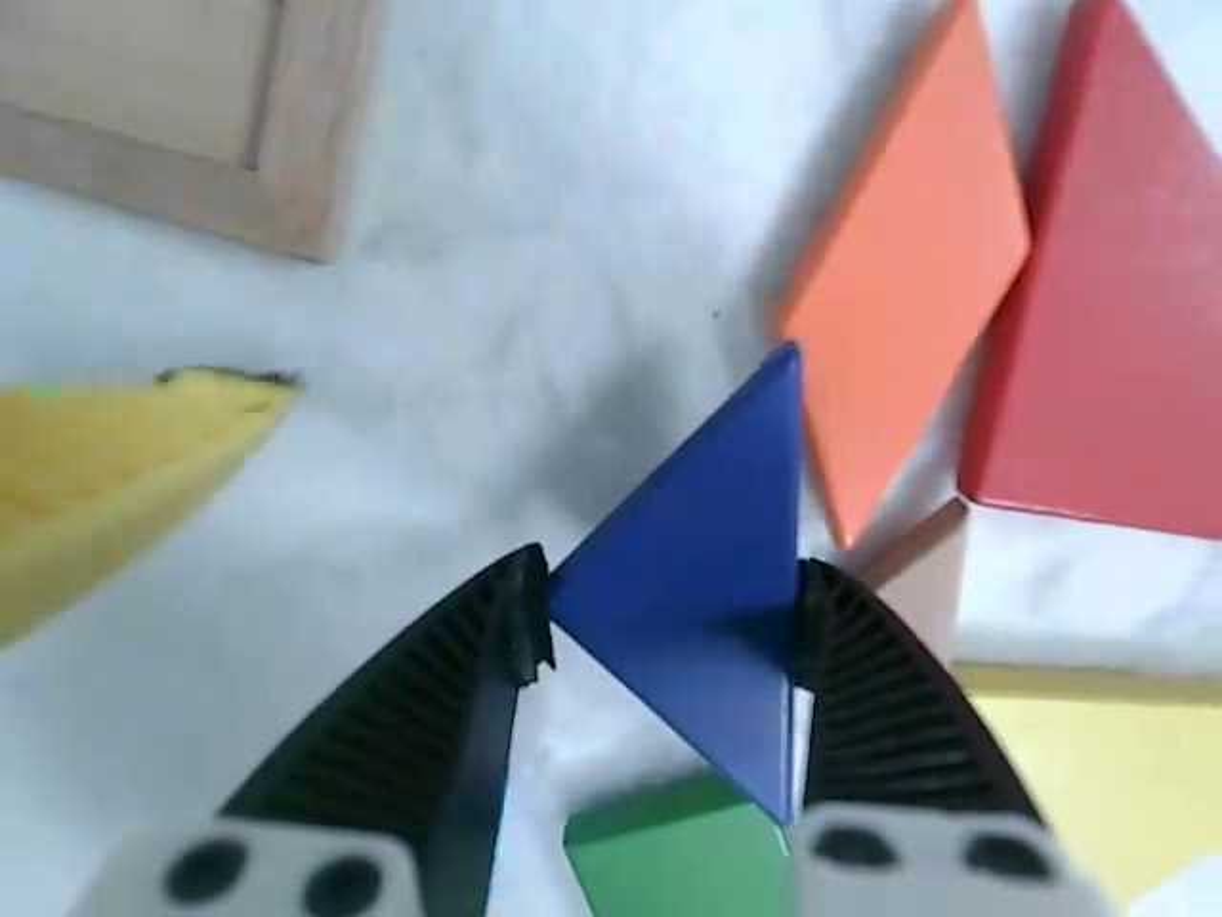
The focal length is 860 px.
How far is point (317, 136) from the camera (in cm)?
11.2
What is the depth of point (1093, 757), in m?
0.129
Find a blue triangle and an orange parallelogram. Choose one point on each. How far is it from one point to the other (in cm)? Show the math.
Blue triangle: pixel (697, 575), depth ≈ 11.1 cm
Orange parallelogram: pixel (907, 268), depth ≈ 11.3 cm
Offset across the image ≈ 4.9 cm
Depth offset = 11.3 − 11.1 = 0.2 cm
Distance = √(offset across the image² + depth offset²) = √(4.9² + 0.2²) = 4.9 cm
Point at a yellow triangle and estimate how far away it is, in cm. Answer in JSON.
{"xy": [1089, 767], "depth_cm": 12.9}
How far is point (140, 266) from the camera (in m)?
0.118
